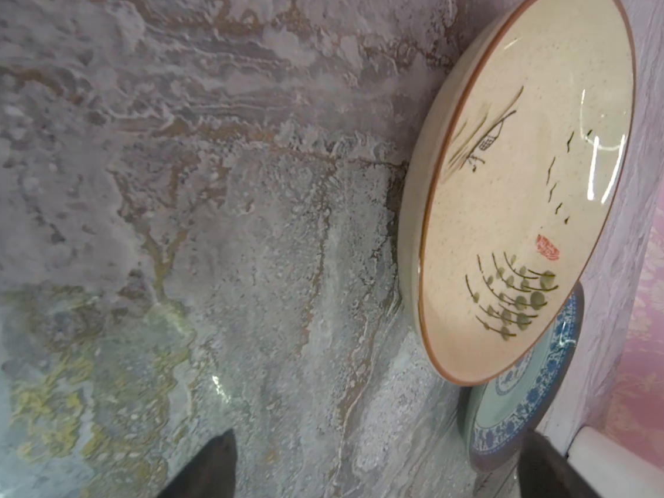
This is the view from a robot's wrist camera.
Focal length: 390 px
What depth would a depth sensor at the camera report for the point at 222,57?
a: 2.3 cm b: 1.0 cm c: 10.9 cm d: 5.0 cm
c: 10.9 cm
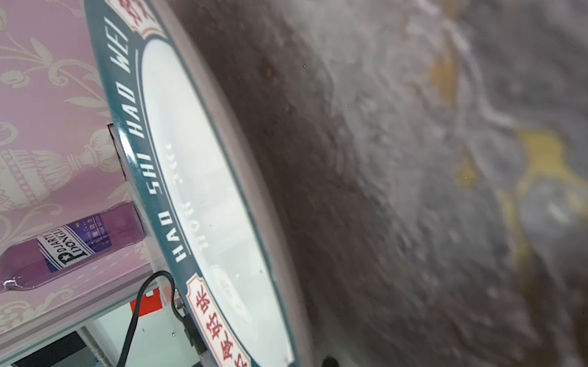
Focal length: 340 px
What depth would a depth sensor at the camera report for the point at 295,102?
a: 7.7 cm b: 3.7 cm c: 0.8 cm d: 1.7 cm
a: 7.7 cm
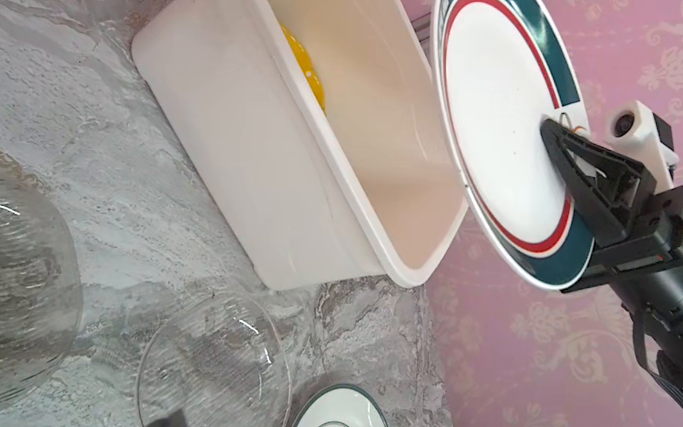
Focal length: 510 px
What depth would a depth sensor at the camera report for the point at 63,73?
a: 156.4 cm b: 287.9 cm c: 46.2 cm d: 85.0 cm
c: 46.2 cm
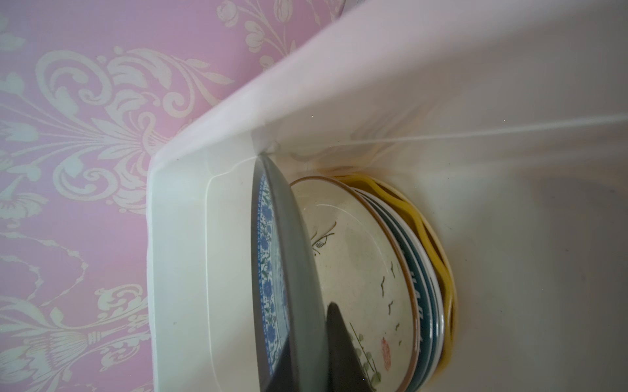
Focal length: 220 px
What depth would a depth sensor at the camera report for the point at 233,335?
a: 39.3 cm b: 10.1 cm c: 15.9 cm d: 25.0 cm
d: 25.0 cm
